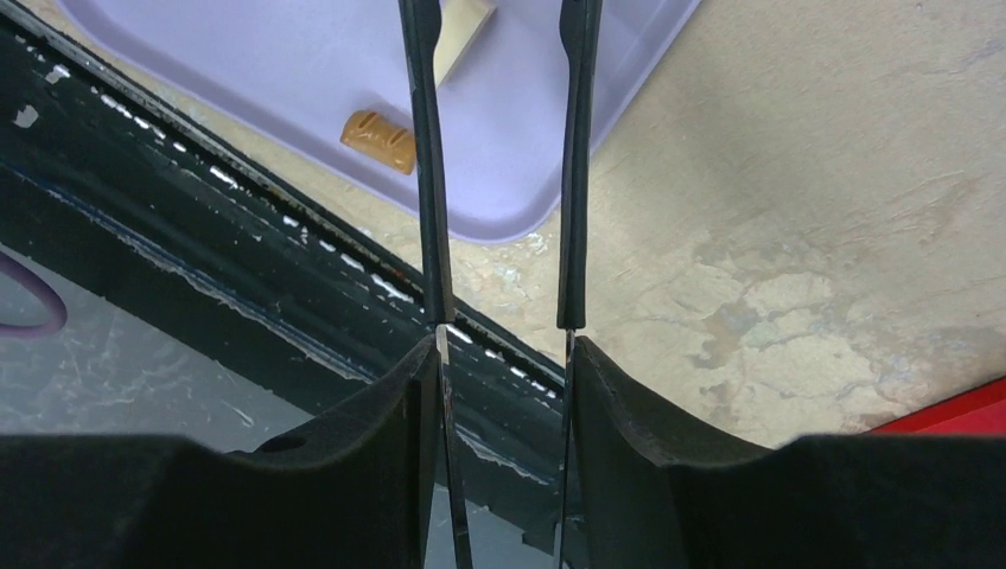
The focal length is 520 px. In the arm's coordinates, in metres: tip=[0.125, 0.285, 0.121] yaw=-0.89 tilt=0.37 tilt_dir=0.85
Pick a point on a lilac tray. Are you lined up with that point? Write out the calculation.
Lilac tray: at (297, 59)
Where the gripper would land: (524, 207)
Gap right in the image ≈ -0.096 m
Gap up in the image ≈ 0.065 m
Image right, in the arm's axes = (cos(yaw), sin(yaw)) = (cos(-0.89), sin(-0.89)) = (0.629, -0.777)
Image up, in the arm's axes = (-sin(yaw), cos(yaw)) = (0.777, 0.629)
Move = gap right × image right + gap up × image up = -0.096 × (0.629, -0.777) + 0.065 × (0.777, 0.629) = (-0.010, 0.115) m
New position = tip + move = (0.125, 0.285) + (-0.010, 0.115) = (0.115, 0.400) m
Length of the move = √((-0.010)² + 0.115²) = 0.115 m
Lined up (within 0.02 m)? 0.115 ≥ 0.02, so no
